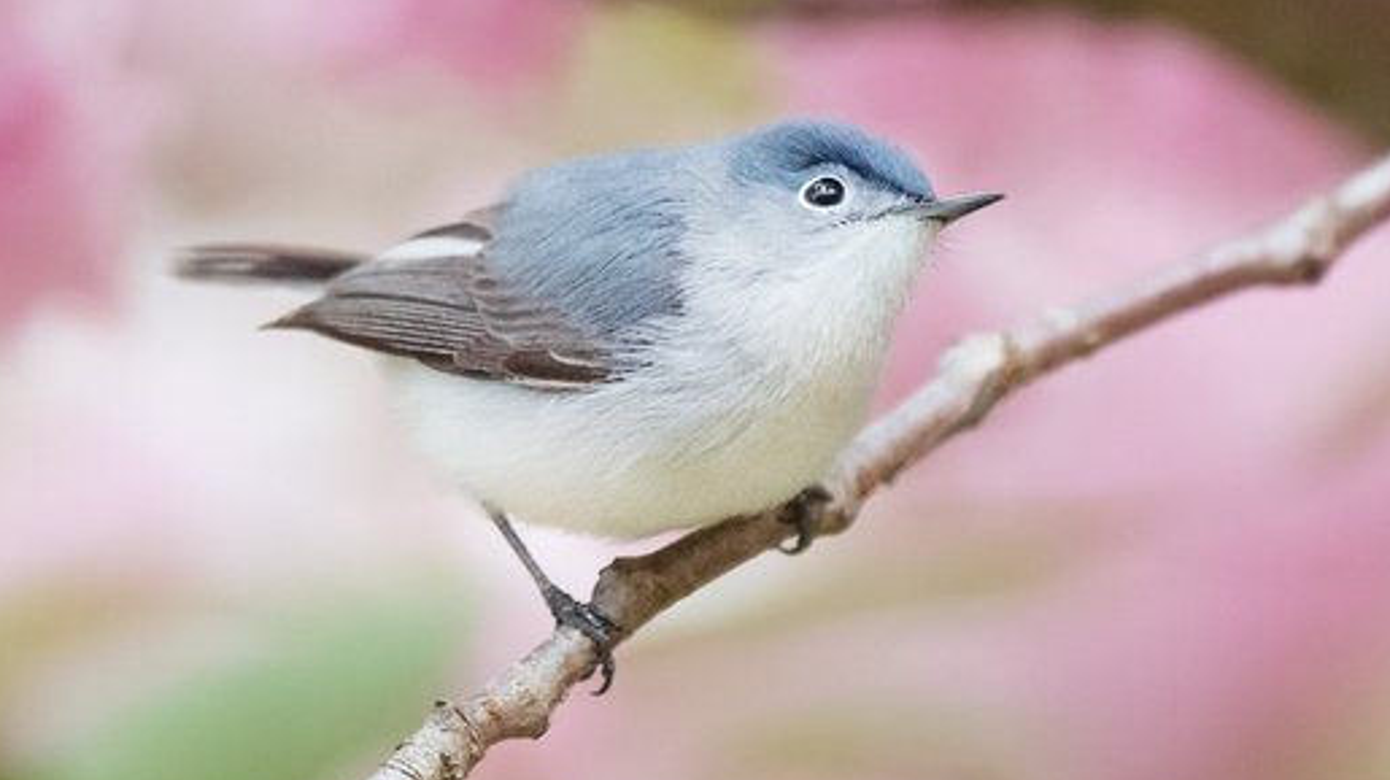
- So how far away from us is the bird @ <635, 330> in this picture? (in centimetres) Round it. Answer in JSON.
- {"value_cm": 49}
